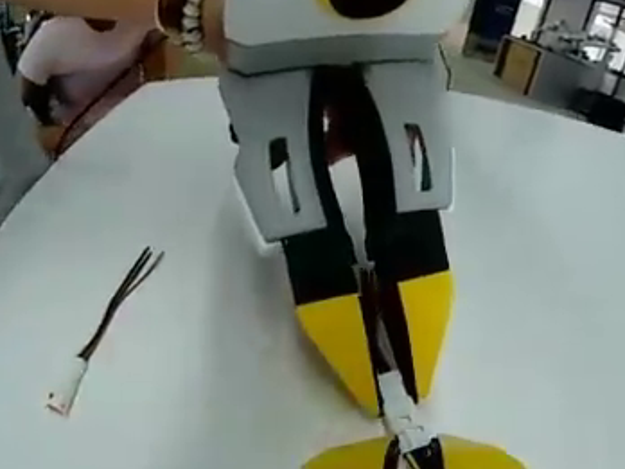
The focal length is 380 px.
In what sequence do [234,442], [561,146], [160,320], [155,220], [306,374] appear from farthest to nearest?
[561,146] > [155,220] > [160,320] > [306,374] > [234,442]

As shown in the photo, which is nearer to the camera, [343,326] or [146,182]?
[343,326]

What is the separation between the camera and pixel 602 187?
12.68 inches

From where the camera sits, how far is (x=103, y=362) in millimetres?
145

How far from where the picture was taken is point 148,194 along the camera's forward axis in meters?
0.254

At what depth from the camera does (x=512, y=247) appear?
0.220m

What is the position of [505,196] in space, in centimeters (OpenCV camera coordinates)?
(15.3, -3.3, 27.6)

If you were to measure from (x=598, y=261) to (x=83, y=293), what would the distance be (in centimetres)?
32.9

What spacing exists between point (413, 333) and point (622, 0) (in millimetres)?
6948

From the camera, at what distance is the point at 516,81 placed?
13.191 ft

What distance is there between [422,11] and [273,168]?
70 millimetres

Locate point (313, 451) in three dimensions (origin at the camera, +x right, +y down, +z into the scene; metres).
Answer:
(-0.003, 0.075, 0.118)

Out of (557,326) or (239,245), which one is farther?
(239,245)

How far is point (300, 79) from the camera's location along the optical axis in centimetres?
12.6

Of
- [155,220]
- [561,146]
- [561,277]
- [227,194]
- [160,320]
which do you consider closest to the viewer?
[160,320]

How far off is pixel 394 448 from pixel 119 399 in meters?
0.110

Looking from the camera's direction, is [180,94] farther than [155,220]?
Yes

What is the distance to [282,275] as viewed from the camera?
192 mm

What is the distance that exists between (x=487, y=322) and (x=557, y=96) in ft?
16.322

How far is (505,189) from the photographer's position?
0.285 meters

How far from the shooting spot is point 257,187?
0.125 m

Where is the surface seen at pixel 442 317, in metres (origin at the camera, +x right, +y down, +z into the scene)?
(0.045, 0.029, 0.126)

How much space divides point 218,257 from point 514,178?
0.855 feet
